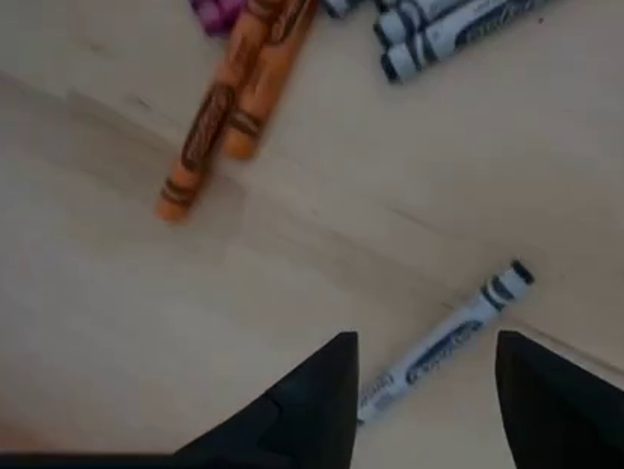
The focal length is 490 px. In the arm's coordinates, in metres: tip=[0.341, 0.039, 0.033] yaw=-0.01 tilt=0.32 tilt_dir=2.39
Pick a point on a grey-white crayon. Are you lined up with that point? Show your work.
Grey-white crayon: at (506, 288)
Spot straight below the gripper: (451, 302)
Error right in the image ≈ 0.017 m
Error up in the image ≈ 0.006 m
Image right, in the arm's axes = (cos(yaw), sin(yaw)) = (cos(-0.01), sin(-0.01)) = (1.000, -0.010)
Image up, in the arm's axes = (-sin(yaw), cos(yaw)) = (0.010, 1.000)
Move = error right × image right + error up × image up = 0.017 × (1.000, -0.010) + 0.006 × (0.010, 1.000) = (0.017, 0.006) m
Goal = tip + move = (0.341, 0.039) + (0.017, 0.006) = (0.358, 0.045) m
Length of the move = √(0.017² + 0.006²) = 0.018 m
Lined up (within 0.02 m)? 0.018 < 0.02, so yes
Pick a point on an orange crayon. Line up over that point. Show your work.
Orange crayon: at (185, 179)
Spot straight below the gripper: (451, 302)
Error right in the image ≈ -0.083 m
Error up in the image ≈ 0.037 m
Image right, in the arm's axes = (cos(yaw), sin(yaw)) = (cos(-0.01), sin(-0.01)) = (1.000, -0.010)
Image up, in the arm's axes = (-sin(yaw), cos(yaw)) = (0.010, 1.000)
Move = error right × image right + error up × image up = -0.083 × (1.000, -0.010) + 0.037 × (0.010, 1.000) = (-0.083, 0.038) m
Goal = tip + move = (0.341, 0.039) + (-0.083, 0.038) = (0.258, 0.077) m
Length of the move = √((-0.083)² + 0.038²) = 0.091 m
Lined up already (within 0.02 m)? 0.091 ≥ 0.02, so no
